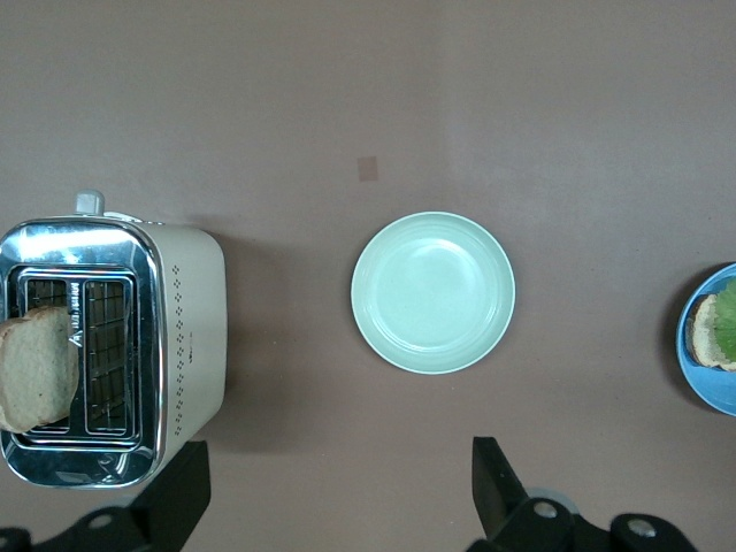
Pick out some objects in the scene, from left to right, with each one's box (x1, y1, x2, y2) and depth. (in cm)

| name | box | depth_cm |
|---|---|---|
| bread slice | [0, 307, 78, 432] | 38.2 |
| white chrome toaster | [0, 191, 227, 489] | 38.9 |
| mint green plate | [351, 212, 515, 374] | 55.6 |
| blue plate | [676, 264, 736, 415] | 55.5 |
| bread slice | [688, 294, 736, 371] | 54.5 |

